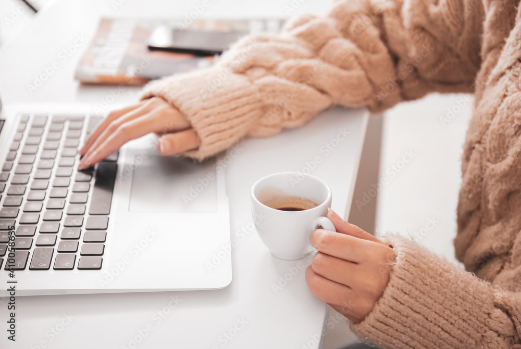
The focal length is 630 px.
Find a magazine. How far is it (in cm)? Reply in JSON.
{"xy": [145, 63], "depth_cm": 72.9}
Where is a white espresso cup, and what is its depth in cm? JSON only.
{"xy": [288, 222], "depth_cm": 48.1}
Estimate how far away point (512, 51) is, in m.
0.544
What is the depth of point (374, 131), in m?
0.827
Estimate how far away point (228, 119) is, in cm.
61.2
